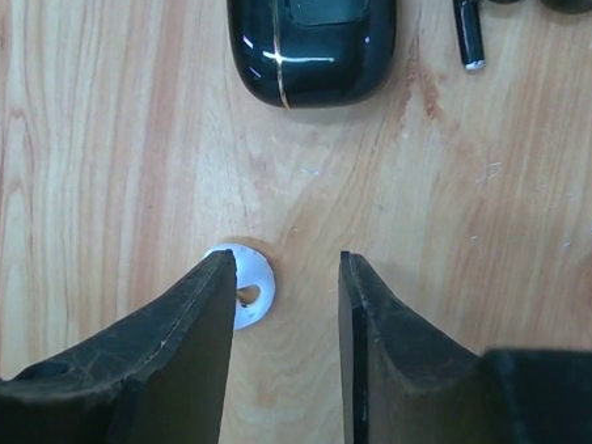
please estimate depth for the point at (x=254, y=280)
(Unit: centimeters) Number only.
17.8
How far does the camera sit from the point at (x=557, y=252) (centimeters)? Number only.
15.8
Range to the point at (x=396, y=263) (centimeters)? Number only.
16.9
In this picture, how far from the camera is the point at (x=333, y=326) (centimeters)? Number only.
17.8
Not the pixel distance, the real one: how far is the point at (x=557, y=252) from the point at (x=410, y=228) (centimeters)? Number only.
4.1
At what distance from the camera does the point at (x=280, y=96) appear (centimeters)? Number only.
14.6
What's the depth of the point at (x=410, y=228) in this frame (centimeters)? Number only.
16.6
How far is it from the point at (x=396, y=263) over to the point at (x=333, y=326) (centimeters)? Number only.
2.9
